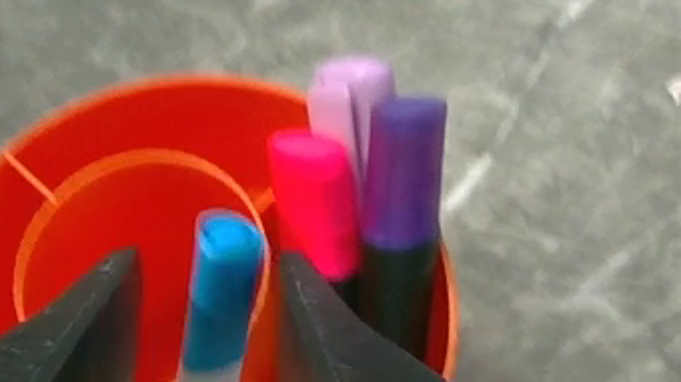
What distance is the blue cap at pixel (223, 283) from the robot's fingertips in inches? Just the number.
0.6

